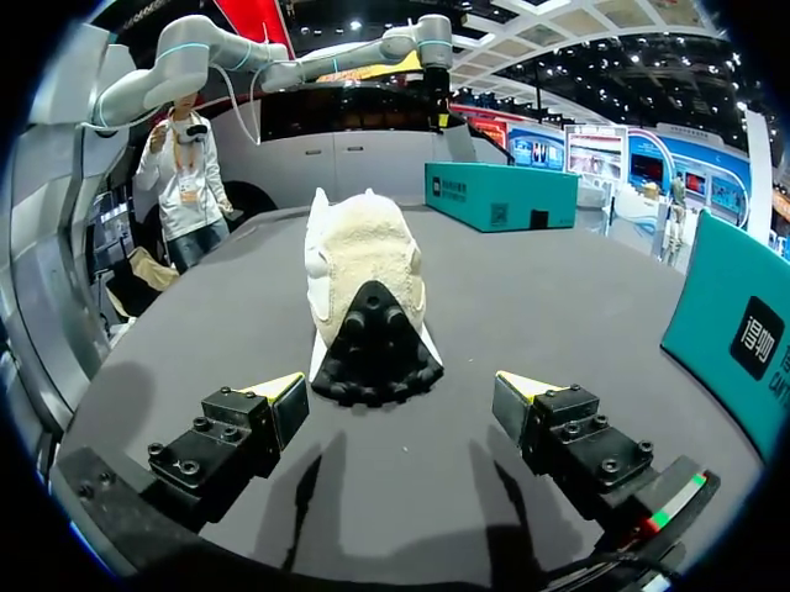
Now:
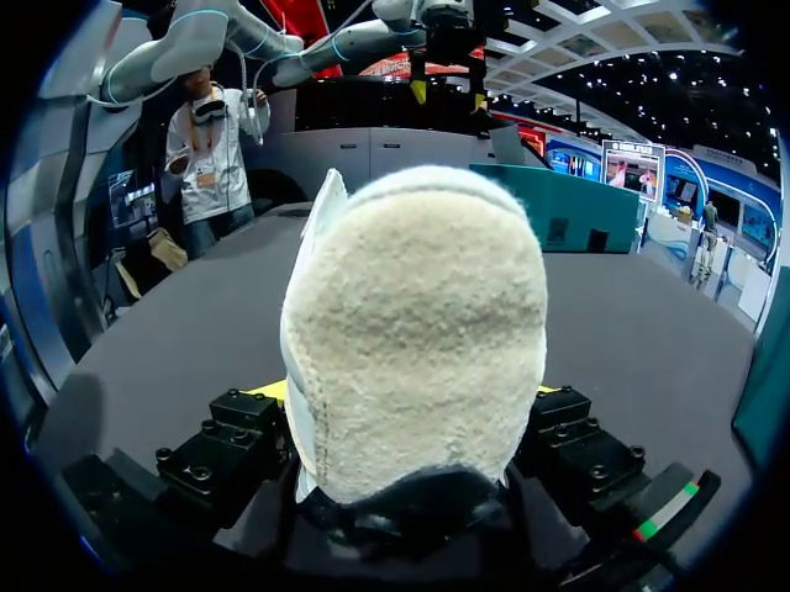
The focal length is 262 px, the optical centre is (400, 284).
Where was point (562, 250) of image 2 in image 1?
[504, 230]
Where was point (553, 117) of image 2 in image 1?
[514, 107]
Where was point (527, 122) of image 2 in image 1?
[488, 113]
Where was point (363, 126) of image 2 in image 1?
[326, 131]
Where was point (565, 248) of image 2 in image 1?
[508, 228]
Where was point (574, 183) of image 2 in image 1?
[513, 171]
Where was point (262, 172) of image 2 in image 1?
[231, 184]
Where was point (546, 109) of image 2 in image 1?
[507, 98]
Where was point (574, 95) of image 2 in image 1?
[535, 83]
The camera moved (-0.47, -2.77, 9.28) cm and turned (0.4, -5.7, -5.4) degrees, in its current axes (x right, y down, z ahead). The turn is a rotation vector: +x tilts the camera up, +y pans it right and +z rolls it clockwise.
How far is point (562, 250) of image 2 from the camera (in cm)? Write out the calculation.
Match in image 1: (504, 230)
Lens distortion: too large to triangulate
Estimated depth: about 39.9 cm
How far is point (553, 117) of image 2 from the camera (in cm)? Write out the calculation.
Match in image 1: (514, 107)
Lens distortion: too large to triangulate
Estimated depth: about 368.3 cm
